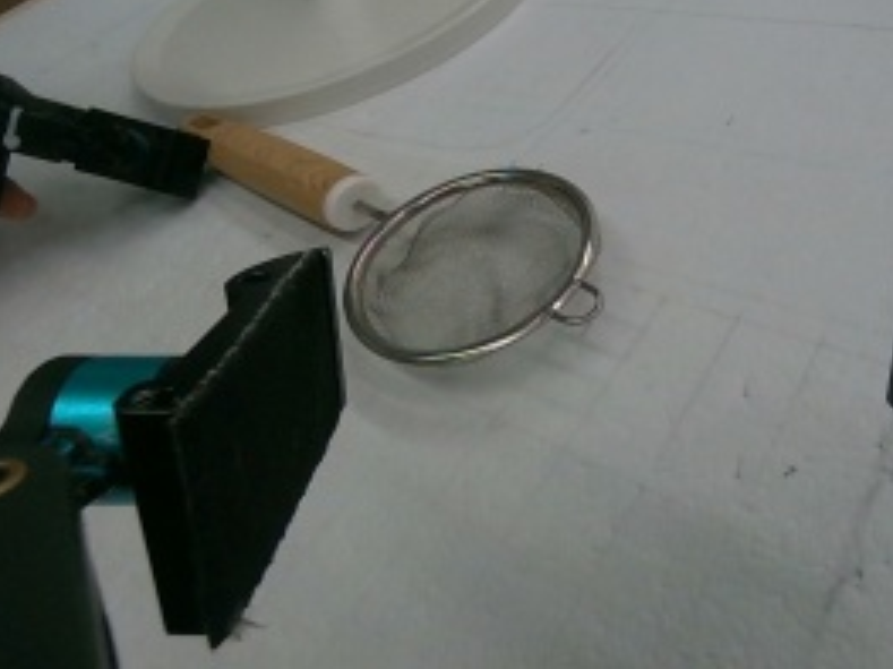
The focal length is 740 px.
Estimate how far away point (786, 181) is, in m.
0.203
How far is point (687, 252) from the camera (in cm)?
19.3
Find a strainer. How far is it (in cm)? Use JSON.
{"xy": [477, 256], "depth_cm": 21.2}
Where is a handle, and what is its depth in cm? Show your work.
Position in the image: (286, 171)
Edge pixels: (267, 195), (293, 143)
Apparent size = sqrt((293 - 267)^2 + (195 - 143)^2) = 58 px
Physical size: about 1.9 cm
Distance from the camera = focal length * physical size / apparent size = 740 * 1.9 / 58 = 24.2 cm
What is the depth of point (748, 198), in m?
0.202
